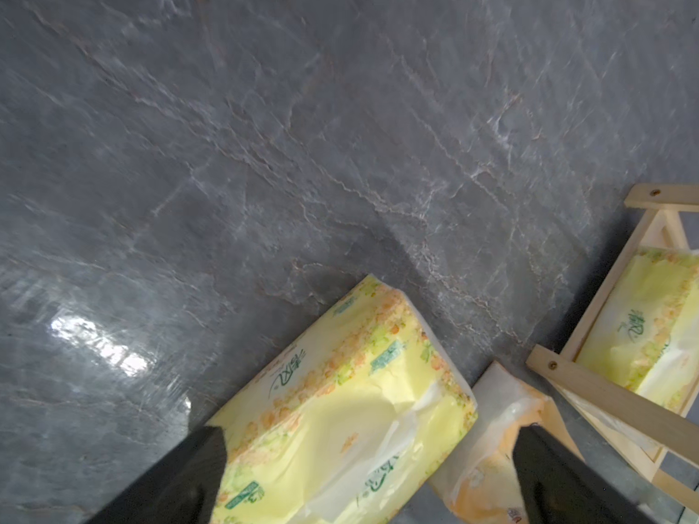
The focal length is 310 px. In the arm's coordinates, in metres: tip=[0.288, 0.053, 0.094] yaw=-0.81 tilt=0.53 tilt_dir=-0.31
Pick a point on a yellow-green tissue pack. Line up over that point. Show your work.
Yellow-green tissue pack: at (346, 423)
Spot straight below the gripper: (314, 365)
Gap right in the image ~ 0.011 m
Gap up in the image ~ -0.024 m
Image right, in the arm's axes = (cos(yaw), sin(yaw)) = (cos(-0.81), sin(-0.81)) = (0.689, -0.724)
Image up, in the arm's axes = (-sin(yaw), cos(yaw)) = (0.724, 0.689)
Move = gap right * image right + gap up * image up = 0.011 * (0.689, -0.724) + (-0.024) * (0.724, 0.689) = (-0.010, -0.024) m
Goal = tip + move = (0.288, 0.053) + (-0.010, -0.024) = (0.278, 0.029) m
Length of the move = sqrt((-0.010)**2 + (-0.024)**2) = 0.026 m
Lined up before the move (within 0.02 m)? 0.026 >= 0.02, so no
